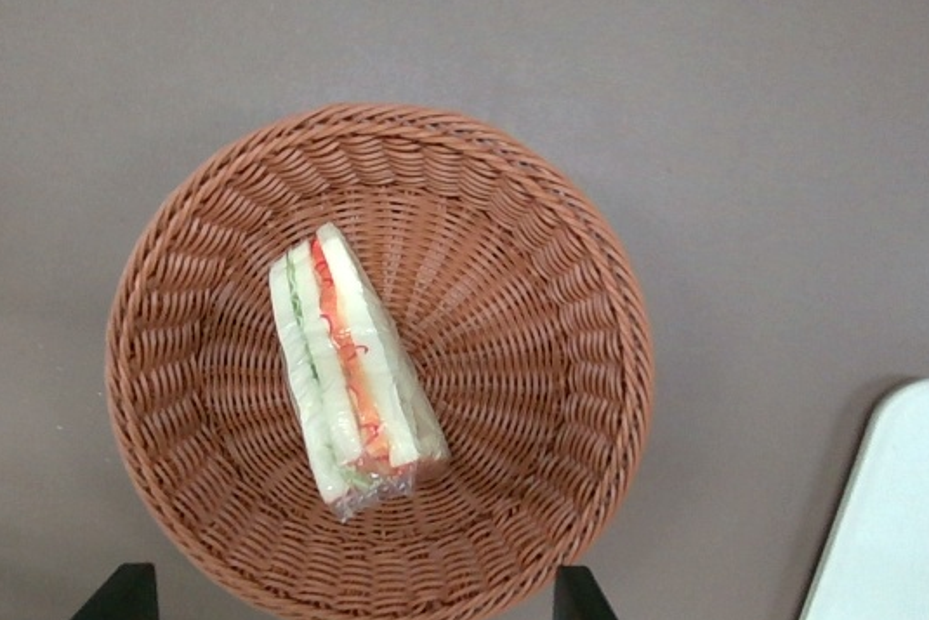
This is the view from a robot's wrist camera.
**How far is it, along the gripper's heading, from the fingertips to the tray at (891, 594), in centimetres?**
24.4

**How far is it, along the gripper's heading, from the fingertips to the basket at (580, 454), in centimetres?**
21.5

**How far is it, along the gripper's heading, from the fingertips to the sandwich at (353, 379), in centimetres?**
15.1

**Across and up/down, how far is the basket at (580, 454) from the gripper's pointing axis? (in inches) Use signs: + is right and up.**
[4.3, -1.5]

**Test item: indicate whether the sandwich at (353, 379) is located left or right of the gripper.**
left

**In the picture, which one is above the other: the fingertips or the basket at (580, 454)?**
The basket at (580, 454)

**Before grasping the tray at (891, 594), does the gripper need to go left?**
No

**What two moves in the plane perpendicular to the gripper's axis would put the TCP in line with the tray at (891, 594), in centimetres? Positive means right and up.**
[32.1, -14.1]

